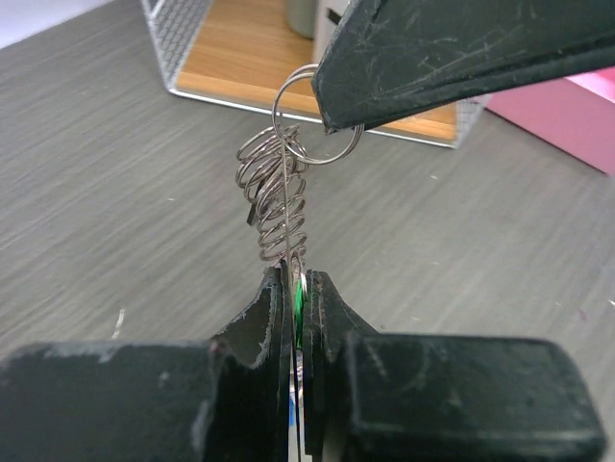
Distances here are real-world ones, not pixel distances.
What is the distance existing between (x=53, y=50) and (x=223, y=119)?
203 mm

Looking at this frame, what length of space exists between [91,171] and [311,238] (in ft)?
0.684

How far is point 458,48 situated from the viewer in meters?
0.071

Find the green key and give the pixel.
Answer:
(299, 301)

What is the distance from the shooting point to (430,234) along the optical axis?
0.345 m

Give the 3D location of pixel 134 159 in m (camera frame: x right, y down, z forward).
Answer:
(-0.162, -0.069, 0.349)

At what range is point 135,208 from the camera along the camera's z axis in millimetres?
329

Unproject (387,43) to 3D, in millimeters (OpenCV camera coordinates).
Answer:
(16, -37, 74)

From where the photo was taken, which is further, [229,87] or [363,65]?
[229,87]

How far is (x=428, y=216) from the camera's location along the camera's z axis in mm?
353

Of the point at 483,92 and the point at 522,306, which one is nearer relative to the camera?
the point at 483,92

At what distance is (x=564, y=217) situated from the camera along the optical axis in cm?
36.7

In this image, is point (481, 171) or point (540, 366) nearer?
point (540, 366)

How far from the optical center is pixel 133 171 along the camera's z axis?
13.53 inches

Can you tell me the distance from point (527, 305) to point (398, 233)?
4.97 inches

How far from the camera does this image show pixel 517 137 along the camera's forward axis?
40.5cm

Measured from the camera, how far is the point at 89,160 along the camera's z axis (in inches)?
13.55

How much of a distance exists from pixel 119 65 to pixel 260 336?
16.42 inches
